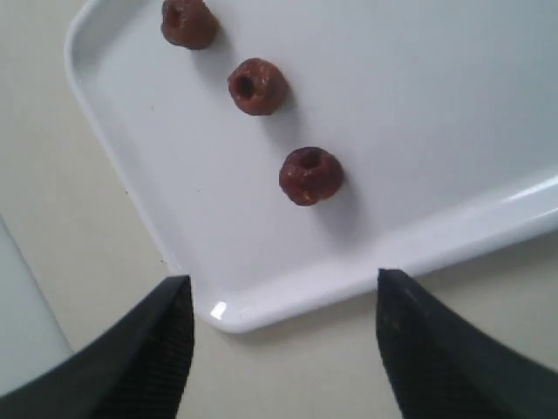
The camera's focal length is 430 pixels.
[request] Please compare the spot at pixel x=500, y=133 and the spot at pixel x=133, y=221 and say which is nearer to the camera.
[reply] spot at pixel x=500, y=133
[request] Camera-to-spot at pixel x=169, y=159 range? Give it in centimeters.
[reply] 24.1
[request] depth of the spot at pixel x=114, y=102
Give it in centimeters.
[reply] 25.0
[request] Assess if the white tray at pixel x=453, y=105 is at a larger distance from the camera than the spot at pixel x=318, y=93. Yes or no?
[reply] no
